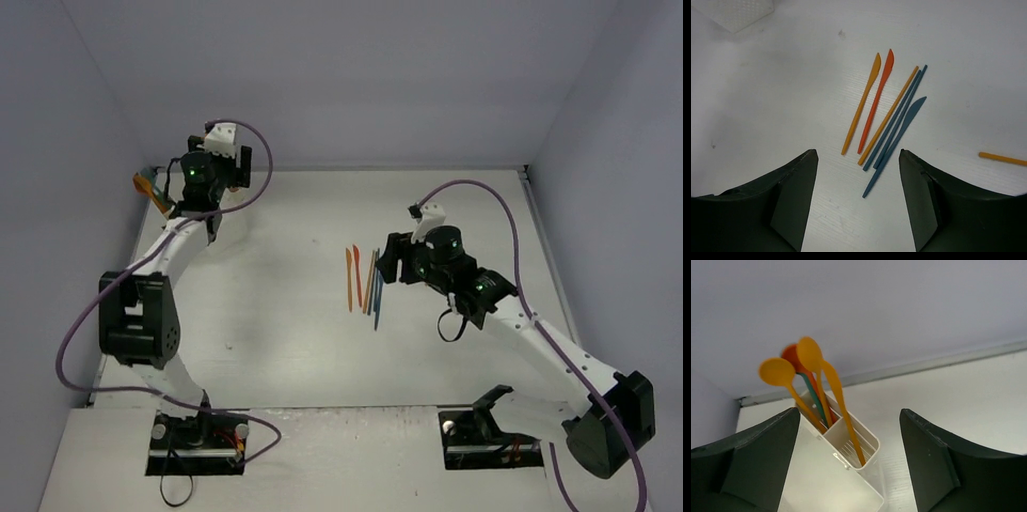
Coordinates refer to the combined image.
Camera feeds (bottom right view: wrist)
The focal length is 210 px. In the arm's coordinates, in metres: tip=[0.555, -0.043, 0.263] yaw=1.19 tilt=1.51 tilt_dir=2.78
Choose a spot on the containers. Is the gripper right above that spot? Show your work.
Containers: pixel (838, 491)
Going straight down, the gripper lands at: (877, 481)
Gap right in the image ≈ -0.066 m
Gap up in the image ≈ -0.015 m
Image right, in the arm's axes = (cos(yaw), sin(yaw)) = (cos(1.19), sin(1.19)) = (0.372, 0.928)
Image up, in the arm's axes = (-sin(yaw), cos(yaw)) = (-0.928, 0.372)
Move = gap right × image right + gap up × image up = -0.066 × (0.372, 0.928) + (-0.015) × (-0.928, 0.372) = (-0.011, -0.067) m
Goal = tip + move = (0.555, -0.043) + (-0.011, -0.067) = (0.544, -0.110) m
Distance to move = √((-0.011)² + (-0.067)²) = 0.068 m
Lined up (within 0.02 m)? 0.068 ≥ 0.02, so no
